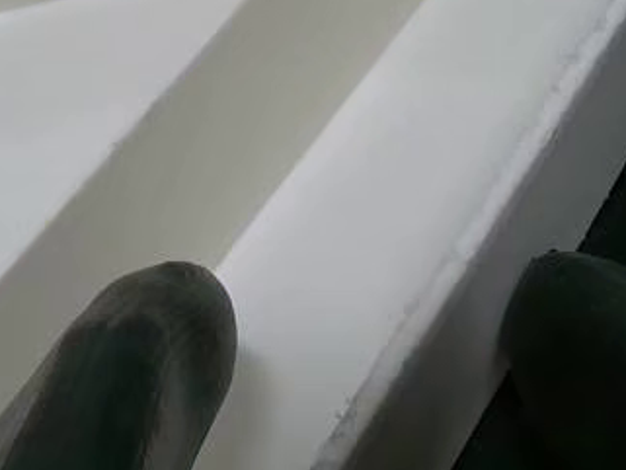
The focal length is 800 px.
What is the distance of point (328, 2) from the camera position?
143mm

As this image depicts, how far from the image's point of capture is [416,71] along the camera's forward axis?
15.2cm

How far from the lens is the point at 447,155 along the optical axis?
0.444 ft

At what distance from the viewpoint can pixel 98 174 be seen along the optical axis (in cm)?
11.2

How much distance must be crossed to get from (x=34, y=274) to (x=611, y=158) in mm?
82

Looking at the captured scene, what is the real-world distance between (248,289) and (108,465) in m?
0.07

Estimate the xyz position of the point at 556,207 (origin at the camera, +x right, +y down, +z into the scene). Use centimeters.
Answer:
(3.1, -0.4, 10.2)

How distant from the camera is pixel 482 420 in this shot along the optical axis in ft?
0.34

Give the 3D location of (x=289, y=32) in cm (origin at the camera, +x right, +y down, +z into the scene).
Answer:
(-0.4, -3.5, 13.8)

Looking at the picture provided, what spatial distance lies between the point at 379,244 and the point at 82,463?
74 millimetres

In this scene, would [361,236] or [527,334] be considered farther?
[361,236]

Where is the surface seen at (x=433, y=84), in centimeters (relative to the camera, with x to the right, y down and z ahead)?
(2.3, -2.8, 14.8)

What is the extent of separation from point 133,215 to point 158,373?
0.161ft

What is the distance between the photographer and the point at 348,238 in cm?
13.0

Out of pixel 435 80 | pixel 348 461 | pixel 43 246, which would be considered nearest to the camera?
pixel 348 461

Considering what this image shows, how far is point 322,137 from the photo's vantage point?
0.485 ft

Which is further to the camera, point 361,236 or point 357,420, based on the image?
point 361,236

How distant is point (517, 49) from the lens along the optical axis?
0.481ft

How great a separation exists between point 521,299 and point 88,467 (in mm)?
54

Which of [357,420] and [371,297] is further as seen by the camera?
[371,297]

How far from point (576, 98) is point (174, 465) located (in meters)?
0.07

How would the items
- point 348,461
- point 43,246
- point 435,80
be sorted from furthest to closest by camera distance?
1. point 435,80
2. point 43,246
3. point 348,461

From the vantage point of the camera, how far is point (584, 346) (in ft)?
0.26
